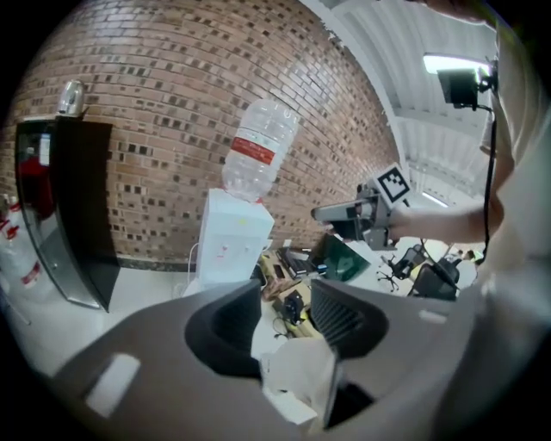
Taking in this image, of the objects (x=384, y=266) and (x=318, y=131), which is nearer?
(x=318, y=131)

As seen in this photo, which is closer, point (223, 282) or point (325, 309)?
point (325, 309)

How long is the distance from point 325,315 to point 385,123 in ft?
7.53

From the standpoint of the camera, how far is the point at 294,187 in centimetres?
110.5

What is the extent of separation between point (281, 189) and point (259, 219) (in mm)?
545

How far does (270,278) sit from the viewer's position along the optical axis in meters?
1.02

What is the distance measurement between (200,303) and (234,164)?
0.53 m

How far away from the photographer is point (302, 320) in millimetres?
808

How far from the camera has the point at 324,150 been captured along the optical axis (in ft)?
3.44

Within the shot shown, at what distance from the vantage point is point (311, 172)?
43.61 inches

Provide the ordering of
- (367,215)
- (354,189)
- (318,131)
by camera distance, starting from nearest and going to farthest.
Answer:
(367,215) < (318,131) < (354,189)

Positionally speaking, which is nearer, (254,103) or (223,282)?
(254,103)

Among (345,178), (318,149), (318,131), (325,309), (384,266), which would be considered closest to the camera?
(325,309)

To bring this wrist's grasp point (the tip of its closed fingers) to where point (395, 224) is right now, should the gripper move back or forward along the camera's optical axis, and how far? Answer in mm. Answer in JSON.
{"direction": "forward", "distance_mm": 89}

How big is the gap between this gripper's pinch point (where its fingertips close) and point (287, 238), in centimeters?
130.7

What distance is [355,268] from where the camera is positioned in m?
1.46

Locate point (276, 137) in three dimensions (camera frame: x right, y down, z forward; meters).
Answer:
(-0.020, -0.318, 0.455)

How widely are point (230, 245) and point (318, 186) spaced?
3.319ft

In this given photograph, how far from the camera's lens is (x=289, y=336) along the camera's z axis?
81.6cm

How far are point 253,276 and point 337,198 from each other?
127.3cm

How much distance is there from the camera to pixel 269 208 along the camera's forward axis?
1.09 meters

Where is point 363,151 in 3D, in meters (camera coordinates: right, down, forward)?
(0.983, -0.822, 1.309)

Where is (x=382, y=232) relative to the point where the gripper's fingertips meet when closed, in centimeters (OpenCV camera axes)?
(17.7, -2.8, 9.4)

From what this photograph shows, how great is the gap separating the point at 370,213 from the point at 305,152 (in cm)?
93.2

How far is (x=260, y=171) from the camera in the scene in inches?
19.98

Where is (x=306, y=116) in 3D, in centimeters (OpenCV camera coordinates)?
(18.7, -76.8, 81.5)

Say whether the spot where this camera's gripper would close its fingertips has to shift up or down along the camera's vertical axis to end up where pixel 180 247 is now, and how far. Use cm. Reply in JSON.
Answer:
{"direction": "down", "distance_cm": 16.5}
